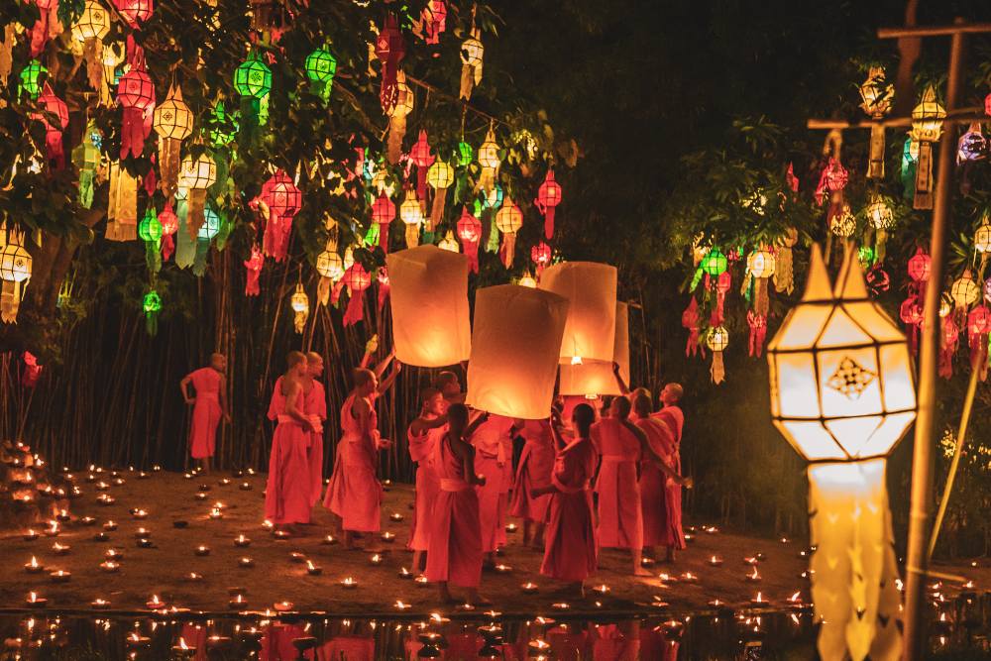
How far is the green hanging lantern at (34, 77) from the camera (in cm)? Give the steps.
Endpoints: (33, 59), (32, 99)
Physical span ≈ 19.6 cm
Apparent span = √((33 − 32)² + (99 − 59)²) = 40 px
Focal length ≈ 1250 px
Distance = focal length × physical span ÷ apparent span = 1250 × 19.6 ÷ 40 = 612.5 cm
